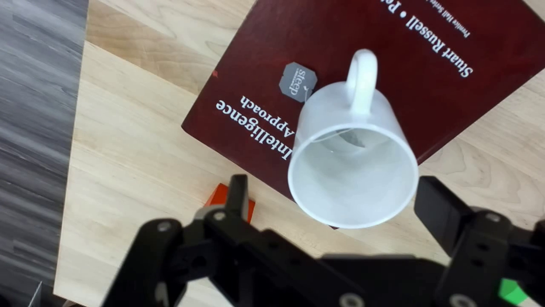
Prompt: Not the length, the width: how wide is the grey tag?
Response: 27 millimeters

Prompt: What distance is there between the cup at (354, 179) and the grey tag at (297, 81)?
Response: 91 millimeters

